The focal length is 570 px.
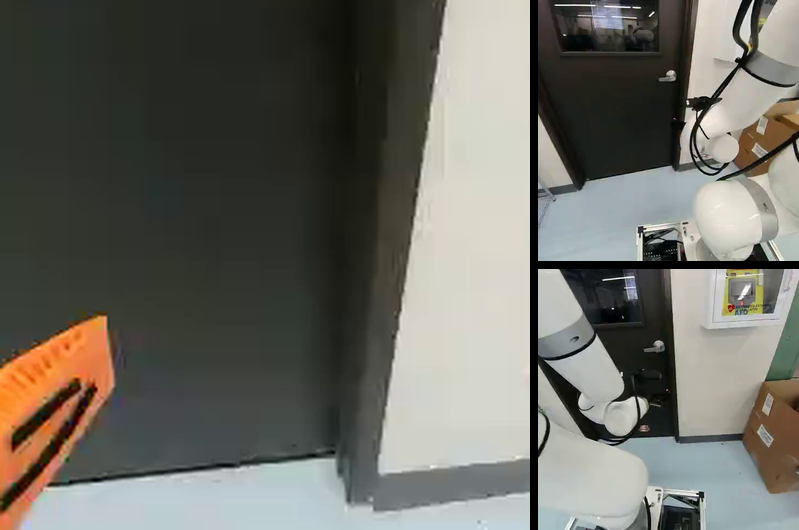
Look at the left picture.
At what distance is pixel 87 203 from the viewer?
606mm

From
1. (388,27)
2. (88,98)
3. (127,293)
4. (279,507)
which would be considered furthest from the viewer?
(279,507)

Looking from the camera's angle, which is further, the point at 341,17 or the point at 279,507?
the point at 279,507

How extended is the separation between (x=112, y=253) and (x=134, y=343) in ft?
0.536

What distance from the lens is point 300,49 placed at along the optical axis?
18.72 inches

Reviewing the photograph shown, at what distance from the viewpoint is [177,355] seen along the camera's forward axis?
795 millimetres

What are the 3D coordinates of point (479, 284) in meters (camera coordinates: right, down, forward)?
(0.233, 0.020, 0.605)

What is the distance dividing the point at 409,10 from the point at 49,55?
1.013ft

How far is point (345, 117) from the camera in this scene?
0.525 metres

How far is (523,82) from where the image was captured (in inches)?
16.95

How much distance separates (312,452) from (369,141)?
26.49 inches

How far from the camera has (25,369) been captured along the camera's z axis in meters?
0.156

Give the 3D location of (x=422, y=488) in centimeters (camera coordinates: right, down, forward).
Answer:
(24.8, 34.9, 91.6)

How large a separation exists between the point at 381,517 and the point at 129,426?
42.4 cm

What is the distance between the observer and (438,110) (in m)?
0.451

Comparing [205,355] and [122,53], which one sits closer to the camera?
[122,53]

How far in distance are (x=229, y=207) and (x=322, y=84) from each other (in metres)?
0.174

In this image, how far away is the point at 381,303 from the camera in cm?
60.7

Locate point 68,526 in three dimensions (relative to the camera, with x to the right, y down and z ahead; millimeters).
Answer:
(-306, 406, 972)

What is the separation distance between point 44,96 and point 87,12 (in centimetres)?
9.5

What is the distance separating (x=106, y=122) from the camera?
0.534 m

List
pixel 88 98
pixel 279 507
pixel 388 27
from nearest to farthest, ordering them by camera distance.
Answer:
pixel 388 27 → pixel 88 98 → pixel 279 507

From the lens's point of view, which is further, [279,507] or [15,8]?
[279,507]
